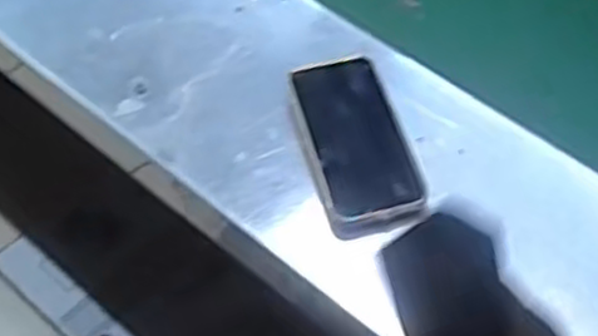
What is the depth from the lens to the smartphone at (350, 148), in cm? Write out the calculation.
Edge pixels: (326, 63), (388, 232)
Real size across the view: about 14.9 cm
Size in the image = sqrt((388 - 326)^2 + (232 - 63)^2) = 180 px
Focal length: about 880 px
Distance from the camera = focal length * real size / size in the image = 880 * 14.9 / 180 = 72.8 cm
